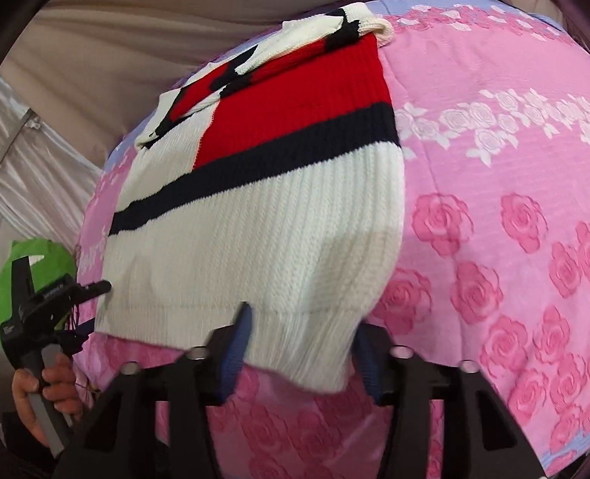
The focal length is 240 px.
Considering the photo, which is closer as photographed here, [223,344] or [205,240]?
[223,344]

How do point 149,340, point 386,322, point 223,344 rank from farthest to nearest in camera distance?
point 149,340 → point 386,322 → point 223,344

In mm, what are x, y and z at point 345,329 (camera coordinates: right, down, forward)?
(24, 43, 107)

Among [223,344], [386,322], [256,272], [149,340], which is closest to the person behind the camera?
[223,344]

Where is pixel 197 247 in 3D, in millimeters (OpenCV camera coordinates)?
(-81, 6, 185)

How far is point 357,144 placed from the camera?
14.7 cm

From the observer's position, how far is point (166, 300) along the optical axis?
0.182m

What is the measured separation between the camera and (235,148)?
0.694 feet

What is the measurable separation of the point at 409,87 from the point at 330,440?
26.5 cm

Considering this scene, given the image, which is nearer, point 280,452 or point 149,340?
point 280,452

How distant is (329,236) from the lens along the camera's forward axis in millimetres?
135

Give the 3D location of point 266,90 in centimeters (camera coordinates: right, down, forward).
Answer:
(-3.3, -17.4, 23.5)

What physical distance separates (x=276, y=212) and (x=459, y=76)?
213mm

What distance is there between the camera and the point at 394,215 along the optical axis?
11.9cm

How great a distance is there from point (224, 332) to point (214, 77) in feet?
1.284

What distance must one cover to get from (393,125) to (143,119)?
0.882 metres

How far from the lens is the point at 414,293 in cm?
11.0

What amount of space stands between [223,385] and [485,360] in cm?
12.1

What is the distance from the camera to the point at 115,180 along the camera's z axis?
455 mm

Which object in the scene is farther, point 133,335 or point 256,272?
point 133,335

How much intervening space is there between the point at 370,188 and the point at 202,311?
0.467 ft

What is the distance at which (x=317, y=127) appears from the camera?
0.172 m

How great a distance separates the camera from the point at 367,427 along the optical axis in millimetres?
90
